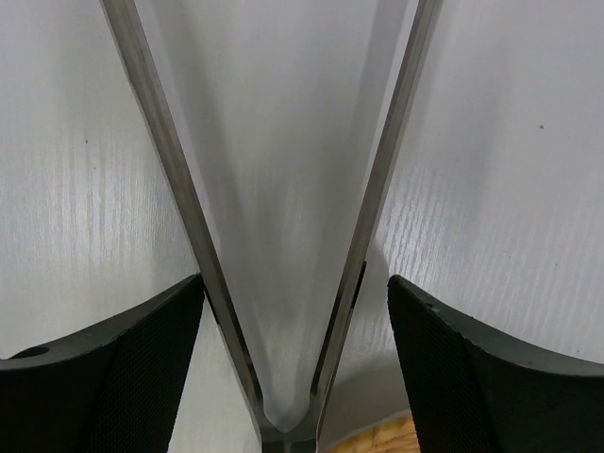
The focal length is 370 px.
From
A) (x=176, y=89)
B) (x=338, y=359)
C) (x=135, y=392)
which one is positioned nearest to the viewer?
(x=135, y=392)

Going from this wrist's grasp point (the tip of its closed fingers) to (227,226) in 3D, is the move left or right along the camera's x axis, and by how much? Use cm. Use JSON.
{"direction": "left", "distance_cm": 2.5}

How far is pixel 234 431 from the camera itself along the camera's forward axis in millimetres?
165

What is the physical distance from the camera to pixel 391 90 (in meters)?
0.13

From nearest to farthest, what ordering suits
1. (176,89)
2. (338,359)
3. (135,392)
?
(135,392), (176,89), (338,359)

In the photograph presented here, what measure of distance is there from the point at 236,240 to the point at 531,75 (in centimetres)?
12.7

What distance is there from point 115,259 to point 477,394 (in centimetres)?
13.1

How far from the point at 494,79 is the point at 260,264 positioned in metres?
0.11

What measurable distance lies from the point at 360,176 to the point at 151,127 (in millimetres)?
79

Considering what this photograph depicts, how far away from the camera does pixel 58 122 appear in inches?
5.17

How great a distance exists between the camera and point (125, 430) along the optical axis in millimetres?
83

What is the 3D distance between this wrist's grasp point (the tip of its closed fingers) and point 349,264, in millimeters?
24

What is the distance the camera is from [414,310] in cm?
11.4

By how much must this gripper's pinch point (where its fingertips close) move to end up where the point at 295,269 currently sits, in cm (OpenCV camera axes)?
(0.1, -0.4, 0.0)

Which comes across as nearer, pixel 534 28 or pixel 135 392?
pixel 135 392

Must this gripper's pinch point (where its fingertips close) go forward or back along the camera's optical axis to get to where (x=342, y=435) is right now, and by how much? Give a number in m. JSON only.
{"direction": "forward", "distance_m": 0.019}

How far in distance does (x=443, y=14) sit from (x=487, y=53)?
0.02m

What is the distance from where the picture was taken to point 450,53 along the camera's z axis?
0.13 m

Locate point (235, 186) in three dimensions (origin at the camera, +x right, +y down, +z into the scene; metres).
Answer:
(-0.025, -0.016, 0.140)

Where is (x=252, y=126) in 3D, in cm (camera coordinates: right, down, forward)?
(-1.8, -3.8, 13.5)

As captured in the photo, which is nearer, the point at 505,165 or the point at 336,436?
the point at 505,165

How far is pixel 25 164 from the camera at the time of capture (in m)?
0.13

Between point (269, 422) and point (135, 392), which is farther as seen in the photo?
point (269, 422)

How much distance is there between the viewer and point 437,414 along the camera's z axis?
0.10 meters

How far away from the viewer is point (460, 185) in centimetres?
14.4

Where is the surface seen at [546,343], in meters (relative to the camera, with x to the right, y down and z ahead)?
(0.109, 0.050, 0.162)
